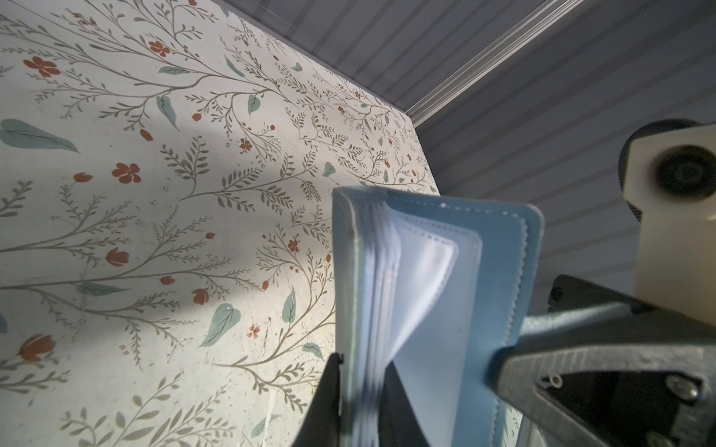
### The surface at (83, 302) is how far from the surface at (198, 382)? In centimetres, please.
8.3 cm

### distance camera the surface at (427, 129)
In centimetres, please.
73.1 cm

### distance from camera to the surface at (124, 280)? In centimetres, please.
16.4 cm

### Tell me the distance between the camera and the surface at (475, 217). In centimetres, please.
7.7 cm

